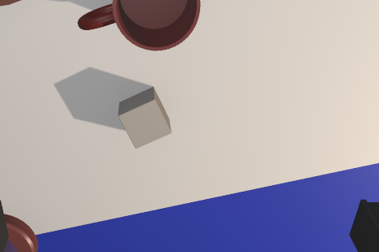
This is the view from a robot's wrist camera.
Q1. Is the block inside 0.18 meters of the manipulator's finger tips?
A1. no

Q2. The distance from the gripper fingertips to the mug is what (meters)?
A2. The Euclidean distance from the gripper fingertips to the mug is 0.374 meters.

